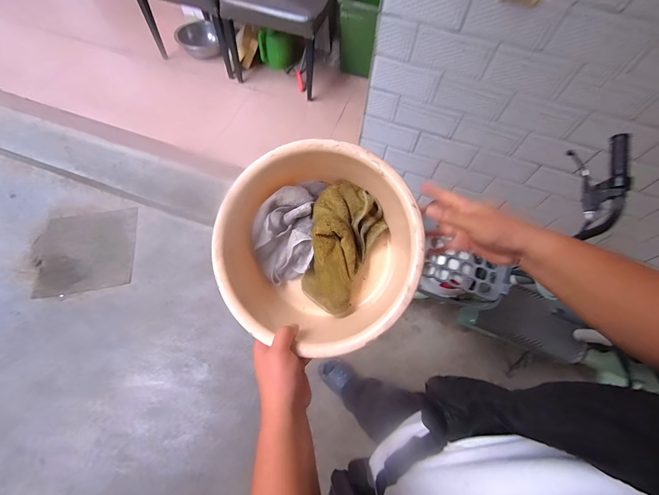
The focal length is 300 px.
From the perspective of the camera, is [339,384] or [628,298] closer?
[628,298]

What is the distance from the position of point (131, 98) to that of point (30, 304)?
4.618 feet

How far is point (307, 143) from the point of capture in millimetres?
448

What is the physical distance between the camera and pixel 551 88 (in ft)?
2.706

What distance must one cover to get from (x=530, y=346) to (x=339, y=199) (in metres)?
1.321

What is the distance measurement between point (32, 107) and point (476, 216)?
109.96 inches

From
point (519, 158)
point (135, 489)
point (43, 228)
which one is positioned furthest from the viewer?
point (43, 228)

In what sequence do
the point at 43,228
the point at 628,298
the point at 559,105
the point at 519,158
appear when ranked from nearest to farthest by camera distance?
the point at 628,298
the point at 559,105
the point at 519,158
the point at 43,228

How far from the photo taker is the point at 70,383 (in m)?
1.427

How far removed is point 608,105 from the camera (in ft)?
2.662

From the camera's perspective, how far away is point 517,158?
103.9cm

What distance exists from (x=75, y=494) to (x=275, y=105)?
215.8 cm

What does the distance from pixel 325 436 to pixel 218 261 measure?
119.3 cm

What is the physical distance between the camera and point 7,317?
1557mm

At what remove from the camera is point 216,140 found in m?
1.932

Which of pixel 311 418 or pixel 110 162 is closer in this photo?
pixel 311 418

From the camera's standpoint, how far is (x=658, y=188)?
96.4 cm

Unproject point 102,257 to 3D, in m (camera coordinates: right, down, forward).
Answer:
(-1.330, 0.061, 1.770)

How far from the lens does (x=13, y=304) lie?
1.592 meters

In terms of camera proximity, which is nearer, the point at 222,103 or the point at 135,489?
the point at 135,489

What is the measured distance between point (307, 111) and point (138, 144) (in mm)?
1125

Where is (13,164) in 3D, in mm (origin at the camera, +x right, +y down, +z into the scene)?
(-2075, -546, 1993)

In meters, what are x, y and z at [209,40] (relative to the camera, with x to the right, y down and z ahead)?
(-0.868, -1.502, 2.189)
